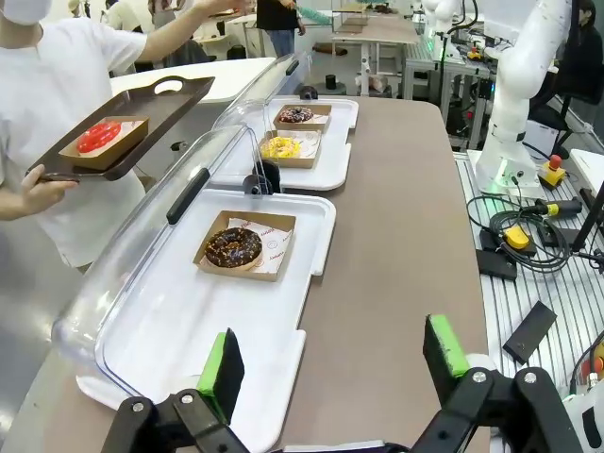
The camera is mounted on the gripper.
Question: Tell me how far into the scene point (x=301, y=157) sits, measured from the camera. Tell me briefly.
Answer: 764 millimetres or so.

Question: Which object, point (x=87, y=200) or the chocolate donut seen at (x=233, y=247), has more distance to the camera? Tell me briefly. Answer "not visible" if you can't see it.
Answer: Farther: point (x=87, y=200)

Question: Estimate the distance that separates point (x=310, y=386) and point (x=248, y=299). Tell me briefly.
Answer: ~162 millimetres

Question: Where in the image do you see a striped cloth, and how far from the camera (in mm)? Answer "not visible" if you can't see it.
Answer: not visible

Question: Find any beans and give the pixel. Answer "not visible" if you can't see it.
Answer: not visible

